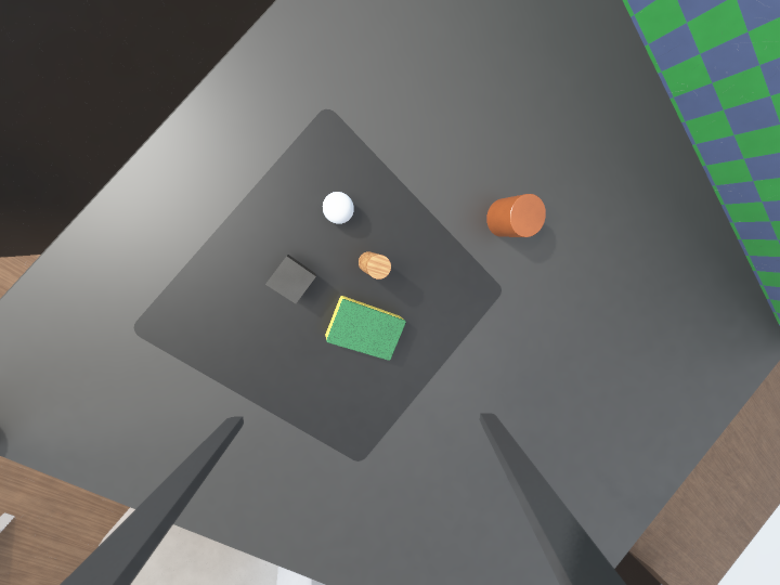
Compute the x-y correction (gripper frame, no approach) needed to point the gripper at the ball near (x=338, y=207). [cm]

4.6 cm left and 10.6 cm up

Which way must you shift to be aligned with the block near (x=291, y=278): left or right?

Left

Given the gripper's current pointing direction, how far ahead of the fingertips is the ball near (x=338, y=207)? [cm]

26.4 cm

Depth reading at the cylinder near (x=375, y=264)? [cm]

36.2 cm

what's the side-to-side gap from the fingers to the surface at (x=165, y=187)
[cm]

24.7 cm left

